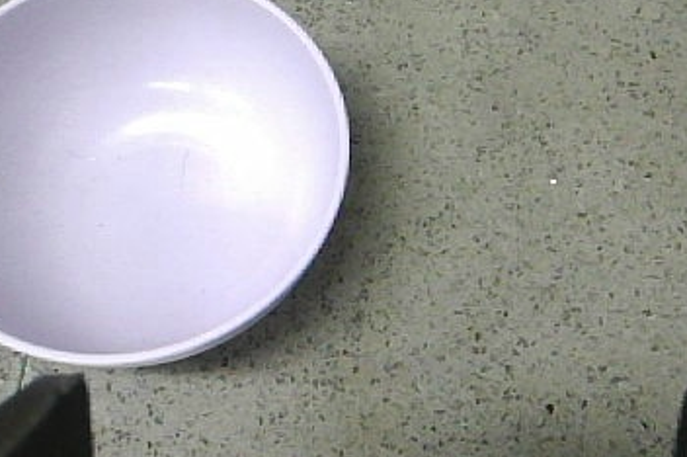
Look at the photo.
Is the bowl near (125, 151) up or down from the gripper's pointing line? down
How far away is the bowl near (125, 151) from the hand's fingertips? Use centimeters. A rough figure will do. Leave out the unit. 24
